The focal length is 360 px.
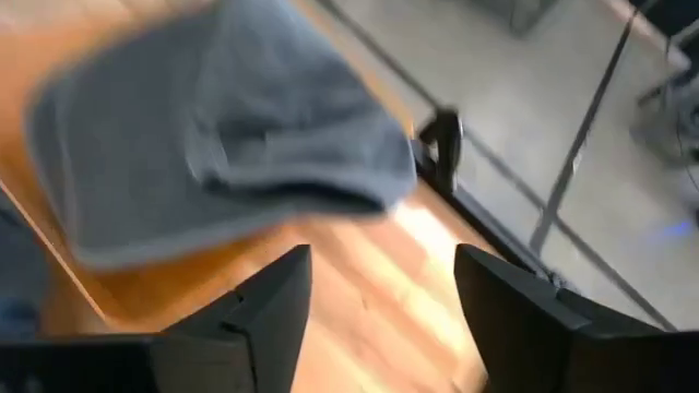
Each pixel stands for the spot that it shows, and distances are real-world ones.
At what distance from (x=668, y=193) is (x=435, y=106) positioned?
218.0 cm

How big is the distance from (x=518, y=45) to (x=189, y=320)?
126.81 inches

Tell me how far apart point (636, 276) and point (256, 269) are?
2.576 m

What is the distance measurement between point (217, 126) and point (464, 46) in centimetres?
250.3

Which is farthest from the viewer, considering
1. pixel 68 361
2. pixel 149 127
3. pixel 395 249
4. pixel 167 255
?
pixel 395 249

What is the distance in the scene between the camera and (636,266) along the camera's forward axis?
2151 millimetres

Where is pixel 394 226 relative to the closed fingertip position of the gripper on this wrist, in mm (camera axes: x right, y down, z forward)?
(26, 9, 227)

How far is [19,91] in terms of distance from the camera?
252 mm

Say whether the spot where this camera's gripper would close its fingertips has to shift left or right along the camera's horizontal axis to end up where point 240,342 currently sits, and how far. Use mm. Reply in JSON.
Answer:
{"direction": "left", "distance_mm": 29}

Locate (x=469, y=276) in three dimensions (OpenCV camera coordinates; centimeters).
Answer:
(3.0, 2.1, 9.5)

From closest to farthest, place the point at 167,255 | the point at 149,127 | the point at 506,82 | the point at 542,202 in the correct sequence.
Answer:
the point at 167,255 < the point at 149,127 < the point at 542,202 < the point at 506,82

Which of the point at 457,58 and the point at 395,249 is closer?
the point at 395,249

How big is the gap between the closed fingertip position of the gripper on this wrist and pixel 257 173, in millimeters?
122

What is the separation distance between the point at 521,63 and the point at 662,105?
151.1 cm

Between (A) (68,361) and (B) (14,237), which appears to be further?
(B) (14,237)

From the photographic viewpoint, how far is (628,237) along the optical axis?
2246 mm

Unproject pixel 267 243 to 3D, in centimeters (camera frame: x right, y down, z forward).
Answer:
(-7.0, 3.7, 27.9)

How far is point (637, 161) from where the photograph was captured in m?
2.735

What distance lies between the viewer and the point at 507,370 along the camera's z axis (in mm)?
78

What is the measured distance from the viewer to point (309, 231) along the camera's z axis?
298 millimetres

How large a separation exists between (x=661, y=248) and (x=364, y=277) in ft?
9.553

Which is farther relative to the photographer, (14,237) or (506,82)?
(506,82)

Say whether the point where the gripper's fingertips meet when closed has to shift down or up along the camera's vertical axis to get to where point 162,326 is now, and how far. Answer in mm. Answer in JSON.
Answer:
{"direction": "down", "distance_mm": 65}

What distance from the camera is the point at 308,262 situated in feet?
0.324

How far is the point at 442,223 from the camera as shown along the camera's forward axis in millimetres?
362

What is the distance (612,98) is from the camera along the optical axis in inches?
119.32

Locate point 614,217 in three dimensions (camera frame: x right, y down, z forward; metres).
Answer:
(1.659, 0.132, 2.268)
